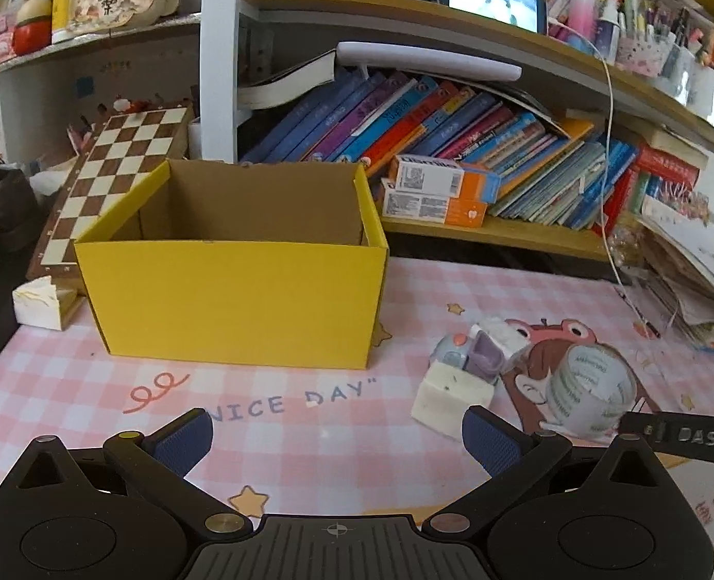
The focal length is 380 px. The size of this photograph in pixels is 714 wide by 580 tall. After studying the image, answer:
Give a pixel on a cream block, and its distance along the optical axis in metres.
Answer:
(451, 400), 0.262 metres

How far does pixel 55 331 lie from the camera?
0.309m

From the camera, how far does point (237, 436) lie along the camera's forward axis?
0.839 ft

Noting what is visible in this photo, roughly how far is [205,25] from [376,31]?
0.348 meters

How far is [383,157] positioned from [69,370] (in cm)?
45.3

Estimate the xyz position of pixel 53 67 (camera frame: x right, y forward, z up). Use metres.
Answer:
(-0.573, 0.471, 0.449)

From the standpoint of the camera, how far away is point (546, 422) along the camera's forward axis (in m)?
0.297

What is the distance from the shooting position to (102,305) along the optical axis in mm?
267

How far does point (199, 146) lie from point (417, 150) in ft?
1.002

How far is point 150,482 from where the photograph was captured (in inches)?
2.54

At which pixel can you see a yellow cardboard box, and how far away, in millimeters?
(235, 292), 271 millimeters

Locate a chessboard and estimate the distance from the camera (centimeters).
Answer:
(117,168), 39.4 centimeters

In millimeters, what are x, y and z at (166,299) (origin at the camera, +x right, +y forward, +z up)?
(-146, 269, -6)

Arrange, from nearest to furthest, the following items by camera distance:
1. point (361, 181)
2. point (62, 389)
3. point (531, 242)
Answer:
1. point (62, 389)
2. point (361, 181)
3. point (531, 242)

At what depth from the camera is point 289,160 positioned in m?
0.514

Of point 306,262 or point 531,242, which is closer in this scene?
point 306,262

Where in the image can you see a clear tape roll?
[590,390]

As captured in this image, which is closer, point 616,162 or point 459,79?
point 459,79

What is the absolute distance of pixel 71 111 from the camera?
1.870ft

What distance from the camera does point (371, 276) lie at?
0.894ft

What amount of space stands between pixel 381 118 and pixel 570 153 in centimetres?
30.9
